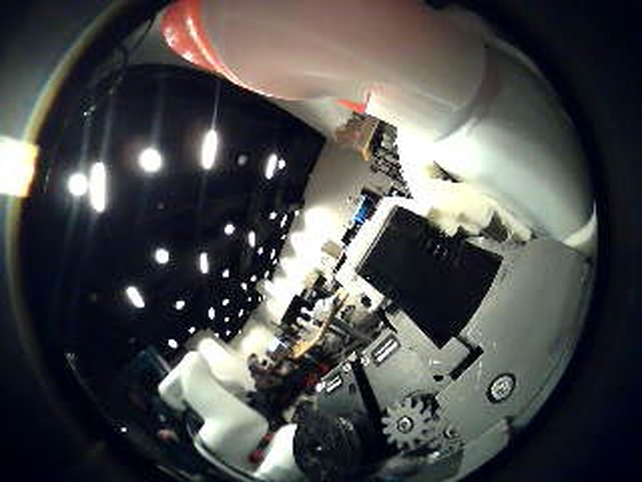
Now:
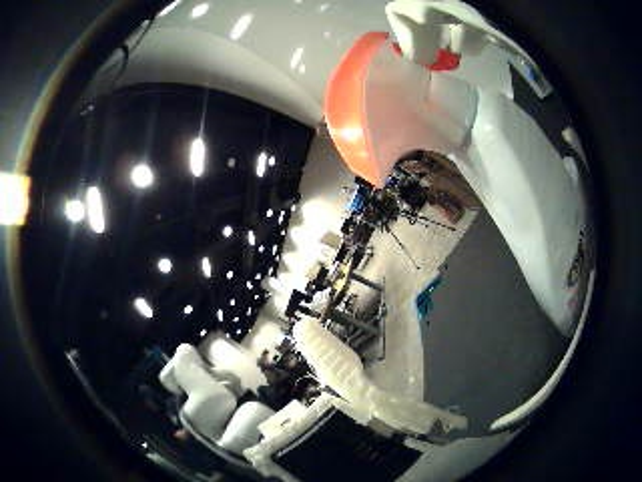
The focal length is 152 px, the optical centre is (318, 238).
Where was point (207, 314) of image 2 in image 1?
[199, 311]
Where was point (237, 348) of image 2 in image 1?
[225, 348]
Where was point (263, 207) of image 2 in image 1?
[267, 209]
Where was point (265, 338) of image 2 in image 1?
[255, 341]
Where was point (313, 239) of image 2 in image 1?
[313, 247]
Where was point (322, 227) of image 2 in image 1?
[322, 235]
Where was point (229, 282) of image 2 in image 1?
[224, 281]
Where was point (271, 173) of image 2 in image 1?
[279, 175]
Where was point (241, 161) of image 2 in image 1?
[252, 159]
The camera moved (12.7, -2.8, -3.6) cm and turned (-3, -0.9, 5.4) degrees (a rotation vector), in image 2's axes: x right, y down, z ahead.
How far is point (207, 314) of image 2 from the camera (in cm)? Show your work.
Same point in image 1: (199, 311)
Lens distortion: too large to triangulate
Depth ≈ 417.3 cm
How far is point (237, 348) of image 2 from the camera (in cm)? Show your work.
Same point in image 1: (225, 348)
Lens distortion: too large to triangulate
Depth ≈ 479.7 cm
